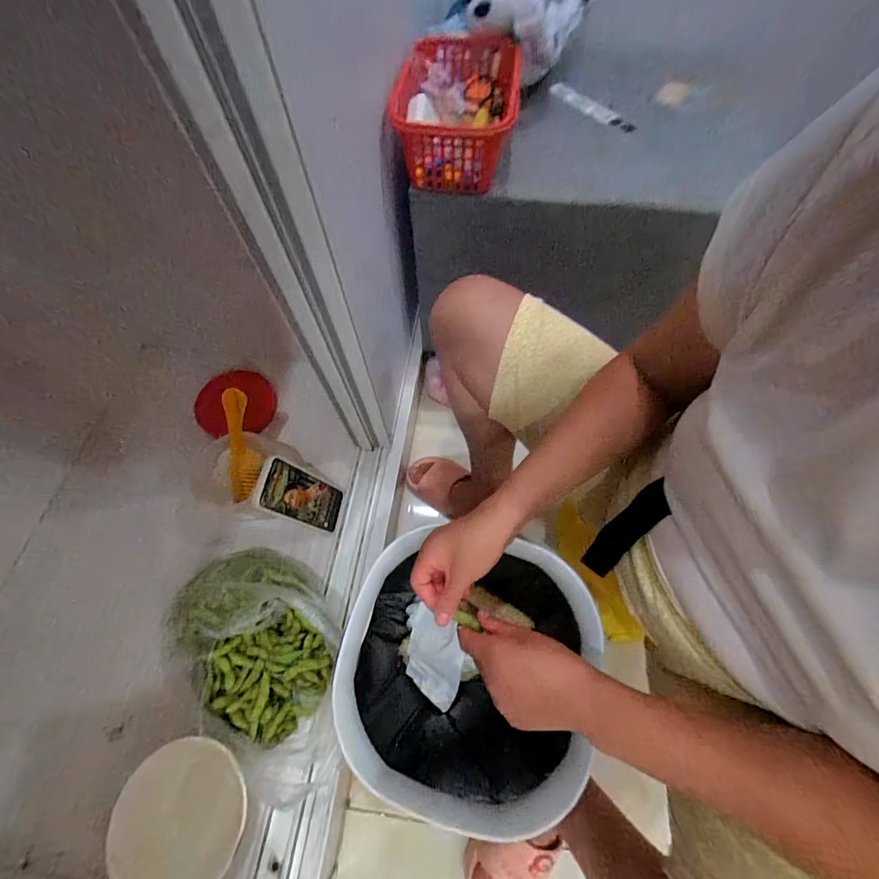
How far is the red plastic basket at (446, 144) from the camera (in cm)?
47.6
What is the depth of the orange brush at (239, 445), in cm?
57.0
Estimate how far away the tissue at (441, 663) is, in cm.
55.1
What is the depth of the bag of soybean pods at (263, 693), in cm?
51.7
